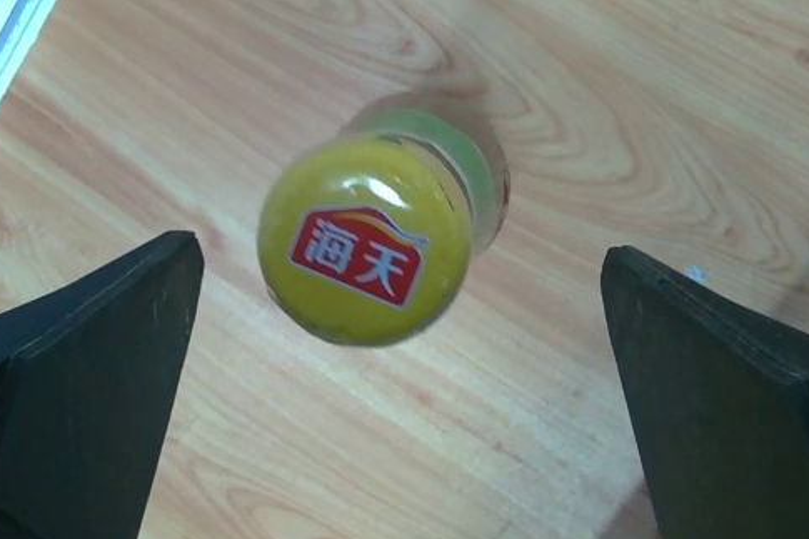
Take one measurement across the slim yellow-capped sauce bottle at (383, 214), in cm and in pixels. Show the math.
Real span ≈ 3.0 cm
Edge pixels: (331, 141), (448, 306)
Span in pixels = sqrt((448 - 331)^2 + (306 - 141)^2) = 202 px
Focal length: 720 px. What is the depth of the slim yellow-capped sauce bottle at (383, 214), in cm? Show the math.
Depth = focal length * real span / span in pixels = 720 * 3.0 / 202 = 10.7 cm
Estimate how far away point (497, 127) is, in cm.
29.2
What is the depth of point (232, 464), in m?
0.31
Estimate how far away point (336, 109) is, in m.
0.30
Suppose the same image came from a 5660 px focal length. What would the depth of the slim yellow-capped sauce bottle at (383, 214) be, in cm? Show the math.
Depth = focal length * real span / span in pixels = 5660 * 3.0 / 202 = 84.1 cm
